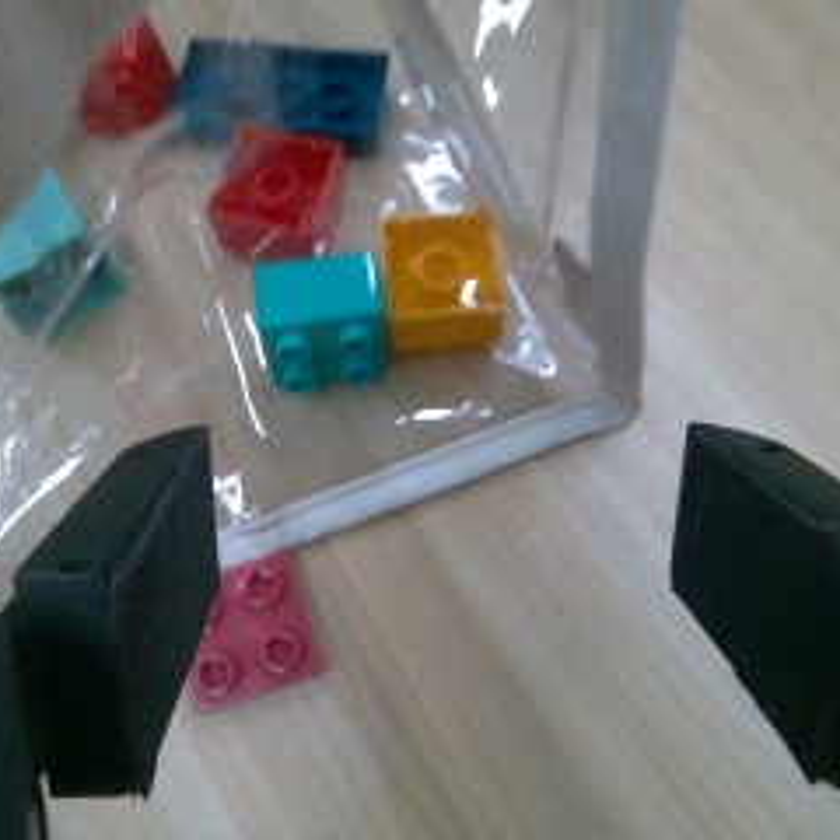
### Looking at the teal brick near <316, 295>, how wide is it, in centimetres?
3.0 centimetres

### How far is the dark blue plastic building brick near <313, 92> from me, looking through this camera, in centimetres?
24.1 centimetres

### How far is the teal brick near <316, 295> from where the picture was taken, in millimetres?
189 millimetres

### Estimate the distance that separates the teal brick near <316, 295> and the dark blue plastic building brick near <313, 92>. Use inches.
3.5 inches

